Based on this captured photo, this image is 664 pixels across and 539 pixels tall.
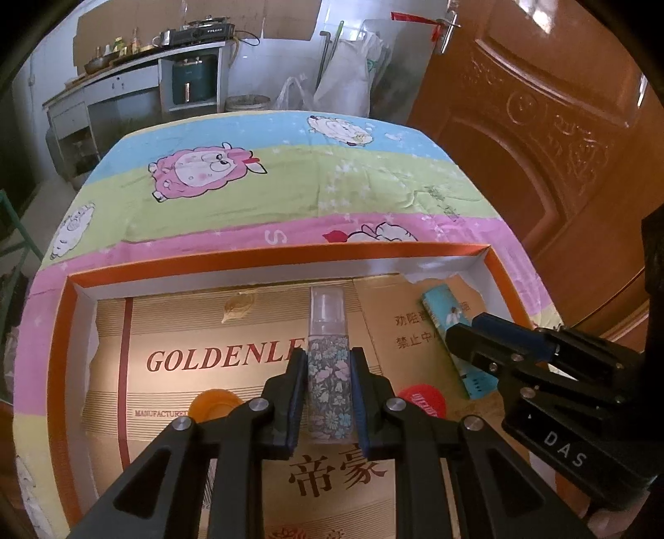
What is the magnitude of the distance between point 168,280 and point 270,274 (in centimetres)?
6.0

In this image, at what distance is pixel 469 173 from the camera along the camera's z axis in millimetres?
560

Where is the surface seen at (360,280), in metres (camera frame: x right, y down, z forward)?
(0.020, -0.006, 0.165)

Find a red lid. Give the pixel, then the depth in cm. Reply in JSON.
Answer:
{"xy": [425, 400], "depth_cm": 11.4}

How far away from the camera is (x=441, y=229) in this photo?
223mm

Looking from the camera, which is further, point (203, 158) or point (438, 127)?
point (438, 127)

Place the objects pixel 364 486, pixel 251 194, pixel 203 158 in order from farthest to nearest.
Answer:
pixel 203 158
pixel 251 194
pixel 364 486

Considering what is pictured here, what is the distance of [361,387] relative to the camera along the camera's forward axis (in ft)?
0.291

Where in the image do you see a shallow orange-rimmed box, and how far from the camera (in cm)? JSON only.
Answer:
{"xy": [266, 253], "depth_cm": 12.9}

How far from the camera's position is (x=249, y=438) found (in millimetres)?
61

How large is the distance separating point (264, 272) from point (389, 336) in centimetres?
8.2

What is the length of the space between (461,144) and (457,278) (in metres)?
0.604

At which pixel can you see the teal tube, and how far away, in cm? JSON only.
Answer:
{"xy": [446, 319], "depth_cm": 15.1}

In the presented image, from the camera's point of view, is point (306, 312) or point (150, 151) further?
point (150, 151)

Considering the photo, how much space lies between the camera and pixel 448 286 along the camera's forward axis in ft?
0.574

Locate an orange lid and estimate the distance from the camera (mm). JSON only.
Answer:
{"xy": [215, 402], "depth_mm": 99}

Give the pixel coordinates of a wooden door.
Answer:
(560, 124)

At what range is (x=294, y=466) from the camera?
0.099 meters

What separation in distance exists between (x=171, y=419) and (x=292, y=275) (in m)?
0.106

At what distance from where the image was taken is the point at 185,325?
0.127m

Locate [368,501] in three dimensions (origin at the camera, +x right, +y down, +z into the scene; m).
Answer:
(0.019, 0.106, 0.094)

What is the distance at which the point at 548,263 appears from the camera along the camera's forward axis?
39.1 cm

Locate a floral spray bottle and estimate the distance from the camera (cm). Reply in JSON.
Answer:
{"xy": [328, 372], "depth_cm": 10.9}
